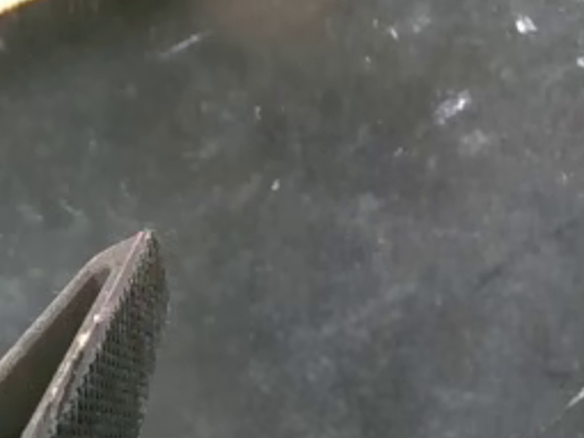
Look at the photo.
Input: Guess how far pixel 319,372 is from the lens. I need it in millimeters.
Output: 260 mm
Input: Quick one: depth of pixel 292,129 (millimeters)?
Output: 274 mm
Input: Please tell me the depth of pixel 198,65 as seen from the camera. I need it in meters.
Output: 0.275 m
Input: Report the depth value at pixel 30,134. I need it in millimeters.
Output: 266 mm
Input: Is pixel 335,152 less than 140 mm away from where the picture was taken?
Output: no
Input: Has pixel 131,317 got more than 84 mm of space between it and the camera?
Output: yes
